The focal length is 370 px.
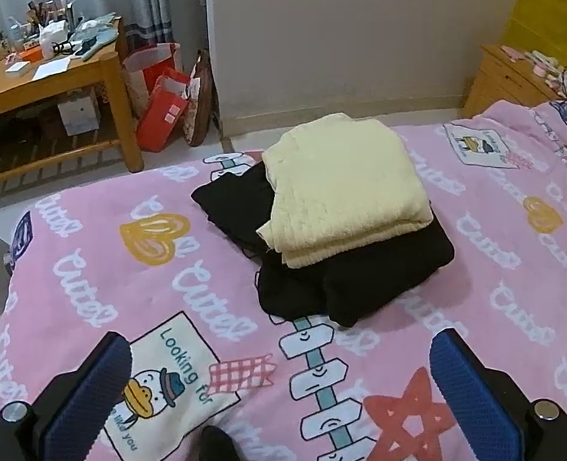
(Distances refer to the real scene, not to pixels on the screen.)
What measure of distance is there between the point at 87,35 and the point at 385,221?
1.293 m

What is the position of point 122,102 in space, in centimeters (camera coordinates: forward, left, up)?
(116.8, 57.0, 45.4)

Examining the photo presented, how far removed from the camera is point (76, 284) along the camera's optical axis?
0.531 m

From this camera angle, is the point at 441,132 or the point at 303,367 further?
the point at 441,132

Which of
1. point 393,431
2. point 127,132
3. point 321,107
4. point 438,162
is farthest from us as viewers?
point 321,107

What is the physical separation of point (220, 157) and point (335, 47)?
952mm

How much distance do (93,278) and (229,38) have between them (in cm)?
105.1

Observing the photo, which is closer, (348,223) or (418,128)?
(348,223)

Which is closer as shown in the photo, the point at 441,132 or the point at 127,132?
the point at 441,132

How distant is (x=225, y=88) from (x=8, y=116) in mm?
1027

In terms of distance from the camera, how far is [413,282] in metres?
0.528

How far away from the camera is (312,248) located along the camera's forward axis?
1.621 feet

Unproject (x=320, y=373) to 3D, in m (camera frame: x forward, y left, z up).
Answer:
(0.475, -0.050, -0.195)

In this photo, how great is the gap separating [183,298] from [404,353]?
0.341 meters

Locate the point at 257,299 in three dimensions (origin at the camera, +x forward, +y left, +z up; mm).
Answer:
(546, 39, -103)

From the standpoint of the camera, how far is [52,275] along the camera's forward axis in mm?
538

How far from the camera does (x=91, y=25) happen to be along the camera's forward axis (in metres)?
1.142

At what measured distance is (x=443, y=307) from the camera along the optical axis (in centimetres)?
55.4

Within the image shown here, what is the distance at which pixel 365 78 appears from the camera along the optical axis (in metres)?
1.545

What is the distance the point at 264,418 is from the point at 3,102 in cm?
123.6

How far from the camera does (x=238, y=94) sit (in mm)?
1428

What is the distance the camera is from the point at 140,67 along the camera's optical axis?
4.593ft

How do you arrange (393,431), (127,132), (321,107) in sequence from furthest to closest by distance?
(321,107)
(127,132)
(393,431)
